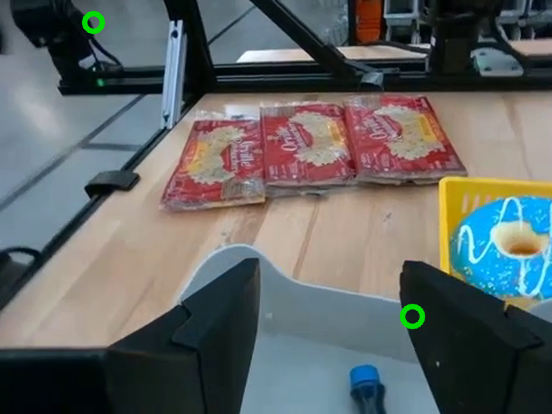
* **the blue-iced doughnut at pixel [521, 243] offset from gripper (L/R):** right 0.125 metres
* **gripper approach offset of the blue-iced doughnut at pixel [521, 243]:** 0.102 metres
